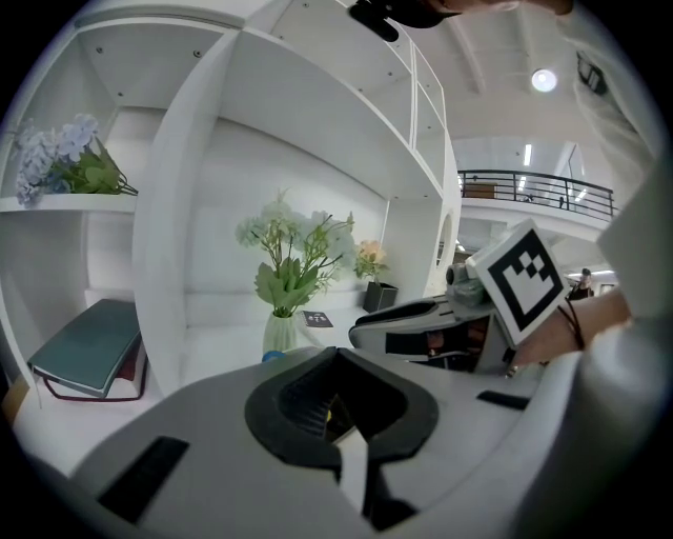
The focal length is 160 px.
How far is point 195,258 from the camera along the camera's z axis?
296 millimetres

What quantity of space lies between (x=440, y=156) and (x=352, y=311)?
0.71 m

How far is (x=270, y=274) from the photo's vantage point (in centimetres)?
19.0

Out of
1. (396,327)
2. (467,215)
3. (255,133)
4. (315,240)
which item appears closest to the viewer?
(396,327)

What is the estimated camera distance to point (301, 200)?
43.6 cm

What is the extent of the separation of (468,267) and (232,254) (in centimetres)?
44.4

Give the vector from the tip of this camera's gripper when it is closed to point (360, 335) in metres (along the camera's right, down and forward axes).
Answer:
(0.016, 0.011, 0.038)

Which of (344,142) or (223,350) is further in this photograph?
(344,142)

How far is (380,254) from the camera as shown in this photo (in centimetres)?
56.9

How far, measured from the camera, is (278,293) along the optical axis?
8.05 inches

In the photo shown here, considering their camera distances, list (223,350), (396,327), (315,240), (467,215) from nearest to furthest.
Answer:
(396,327)
(315,240)
(223,350)
(467,215)

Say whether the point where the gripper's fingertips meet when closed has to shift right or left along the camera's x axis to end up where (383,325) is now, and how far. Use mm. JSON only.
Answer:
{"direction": "right", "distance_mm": 35}

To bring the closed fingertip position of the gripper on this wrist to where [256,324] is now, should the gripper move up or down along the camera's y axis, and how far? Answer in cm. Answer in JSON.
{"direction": "down", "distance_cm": 9.9}

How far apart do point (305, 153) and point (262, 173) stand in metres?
0.15

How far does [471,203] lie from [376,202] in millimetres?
3896

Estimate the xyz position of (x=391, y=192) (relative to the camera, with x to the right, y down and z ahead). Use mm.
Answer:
(224, -311, 581)

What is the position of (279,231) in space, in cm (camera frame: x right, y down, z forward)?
(-6.9, -4.7, 18.4)

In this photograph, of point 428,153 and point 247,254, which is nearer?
point 247,254

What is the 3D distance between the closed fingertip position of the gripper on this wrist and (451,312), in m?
0.09

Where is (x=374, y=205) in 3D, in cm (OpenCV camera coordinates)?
(16.6, -27.2, 63.8)

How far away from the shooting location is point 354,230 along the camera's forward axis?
59.4 centimetres

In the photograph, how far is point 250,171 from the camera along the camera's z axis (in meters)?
0.33

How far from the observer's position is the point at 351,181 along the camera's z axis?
53.3 centimetres

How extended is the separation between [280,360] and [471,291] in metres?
0.14

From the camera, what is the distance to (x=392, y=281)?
65.7 cm

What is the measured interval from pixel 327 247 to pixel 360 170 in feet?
1.37
